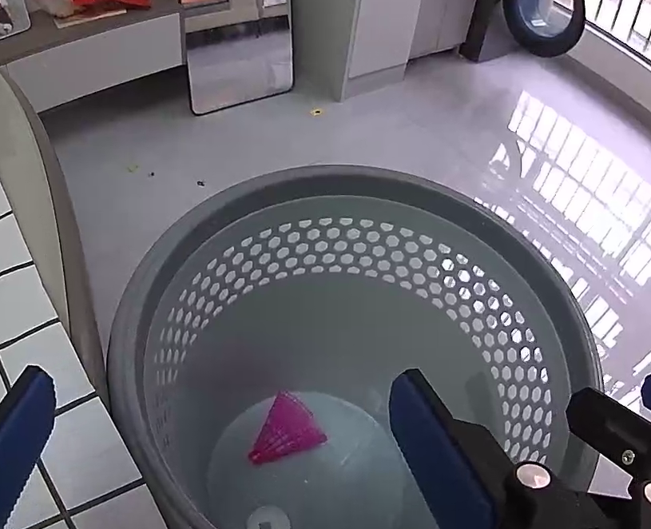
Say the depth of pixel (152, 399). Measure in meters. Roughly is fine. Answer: 0.22 meters
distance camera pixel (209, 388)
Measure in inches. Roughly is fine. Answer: 14 inches
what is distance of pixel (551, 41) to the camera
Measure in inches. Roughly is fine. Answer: 71 inches
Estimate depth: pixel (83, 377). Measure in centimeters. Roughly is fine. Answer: 17 centimeters
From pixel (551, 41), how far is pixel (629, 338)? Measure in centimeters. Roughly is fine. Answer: 128 centimeters
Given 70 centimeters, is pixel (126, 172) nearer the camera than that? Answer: No
